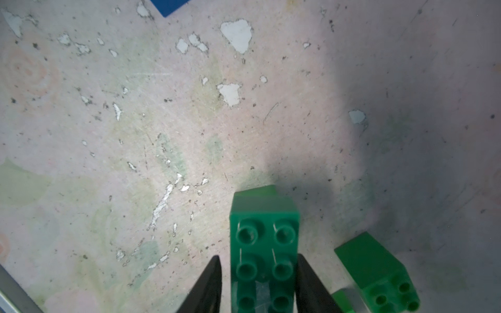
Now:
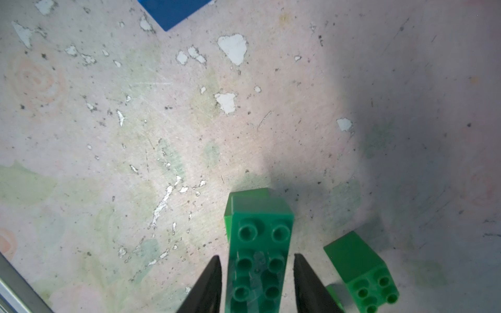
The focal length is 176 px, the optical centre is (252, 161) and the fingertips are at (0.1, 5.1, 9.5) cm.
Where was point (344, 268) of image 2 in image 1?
[358, 271]
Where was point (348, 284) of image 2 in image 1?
[364, 290]
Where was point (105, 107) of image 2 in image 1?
[100, 100]
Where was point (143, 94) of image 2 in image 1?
[140, 86]
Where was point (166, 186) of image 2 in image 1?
[166, 184]
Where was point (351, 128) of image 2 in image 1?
[364, 121]
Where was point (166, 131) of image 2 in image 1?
[166, 125]
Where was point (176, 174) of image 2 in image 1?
[176, 171]
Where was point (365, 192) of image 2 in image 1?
[379, 190]
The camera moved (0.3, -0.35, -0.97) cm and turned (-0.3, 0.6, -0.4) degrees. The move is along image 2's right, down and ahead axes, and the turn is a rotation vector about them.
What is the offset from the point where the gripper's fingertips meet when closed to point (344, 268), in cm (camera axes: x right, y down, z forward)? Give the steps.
In image 1: (358, 271)
Lens distortion: small, but non-square pixels can throw off triangulation
Depth ≈ 13.6 cm
Right of the camera ≈ 7.1 cm
Down from the camera ≈ 7.7 cm
Offset = (right, down, depth) − fingertips = (7.1, 7.7, 13.6) − (0.1, 5.1, 9.5) = (7.0, 2.6, 4.1) cm
Between the fingers? no
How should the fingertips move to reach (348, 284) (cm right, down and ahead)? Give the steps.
In image 1: (364, 290)
Lens distortion: small
With the camera's turn undone = (364, 290) rotated by (0.3, -0.6, 0.4) degrees = (360, 289)
Shift in x = 360 − 348 = 12 px
Pixels from centre = 360 − 252 = 108 px
Depth = (focal length × move right − pixels from centre × move ahead) / shift = (176 × 0.3 − 108 × (-0.97)) / 12 = (52.8 − (-104.76)) / 12 = 157.56 / 12 = 13.1 cm
Right of the camera ≈ 7.1 cm
Down from the camera ≈ 8.5 cm
Offset = (right, down, depth) − fingertips = (7.1, 8.5, 13.1) − (0.1, 5.1, 9.5) = (7.0, 3.4, 3.6) cm
Between the fingers? no
